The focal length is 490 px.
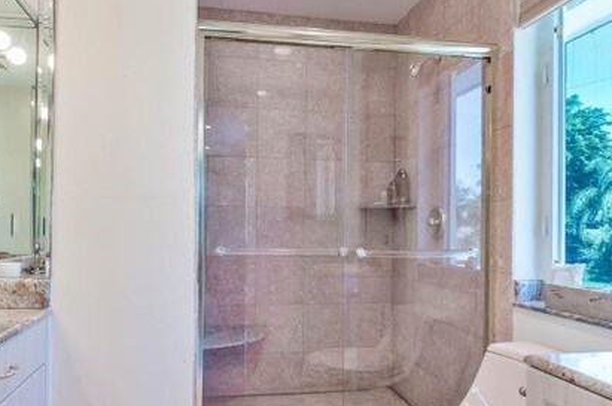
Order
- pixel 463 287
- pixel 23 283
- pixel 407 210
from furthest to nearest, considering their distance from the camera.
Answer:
pixel 407 210 > pixel 463 287 > pixel 23 283

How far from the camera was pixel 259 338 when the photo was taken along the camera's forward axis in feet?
9.72

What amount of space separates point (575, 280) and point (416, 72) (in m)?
1.35

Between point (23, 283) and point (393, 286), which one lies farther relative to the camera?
point (393, 286)

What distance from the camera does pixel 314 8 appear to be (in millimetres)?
3114

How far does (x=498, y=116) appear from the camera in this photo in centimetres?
223

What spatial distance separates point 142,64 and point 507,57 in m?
1.53

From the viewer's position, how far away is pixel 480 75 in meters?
2.33

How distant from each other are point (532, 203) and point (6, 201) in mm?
2053

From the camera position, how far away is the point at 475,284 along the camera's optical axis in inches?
92.2

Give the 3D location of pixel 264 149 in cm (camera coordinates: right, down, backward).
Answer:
(-26, -32, -294)

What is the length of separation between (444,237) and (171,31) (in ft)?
5.64

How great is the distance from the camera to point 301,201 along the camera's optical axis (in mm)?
2966

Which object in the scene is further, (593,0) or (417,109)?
(417,109)

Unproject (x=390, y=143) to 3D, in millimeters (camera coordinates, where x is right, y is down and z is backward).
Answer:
(498, -353, -2935)

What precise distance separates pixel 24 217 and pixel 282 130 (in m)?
1.61

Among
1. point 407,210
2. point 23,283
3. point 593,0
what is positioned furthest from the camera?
point 407,210

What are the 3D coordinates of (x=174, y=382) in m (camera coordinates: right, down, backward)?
(-0.47, 0.65, -1.74)

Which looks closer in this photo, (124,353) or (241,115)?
(124,353)

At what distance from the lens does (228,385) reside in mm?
2823

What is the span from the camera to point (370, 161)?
2941 millimetres

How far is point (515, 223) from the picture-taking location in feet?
6.88

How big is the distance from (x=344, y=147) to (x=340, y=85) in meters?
0.37
